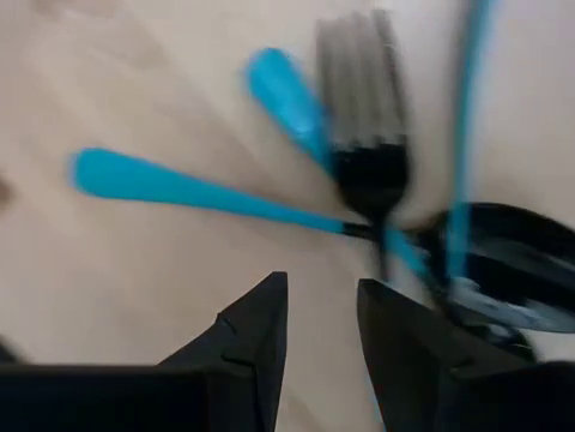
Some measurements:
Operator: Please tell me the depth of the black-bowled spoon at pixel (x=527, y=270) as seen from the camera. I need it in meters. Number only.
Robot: 0.117
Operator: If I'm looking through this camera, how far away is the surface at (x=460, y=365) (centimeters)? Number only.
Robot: 5.8
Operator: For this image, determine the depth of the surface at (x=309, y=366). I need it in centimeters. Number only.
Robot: 17.2
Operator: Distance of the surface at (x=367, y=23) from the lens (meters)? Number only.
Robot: 0.126
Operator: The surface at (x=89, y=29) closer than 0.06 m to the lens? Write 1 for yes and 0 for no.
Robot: 0
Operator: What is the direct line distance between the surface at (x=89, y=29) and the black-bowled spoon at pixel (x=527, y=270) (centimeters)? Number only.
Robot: 17.3
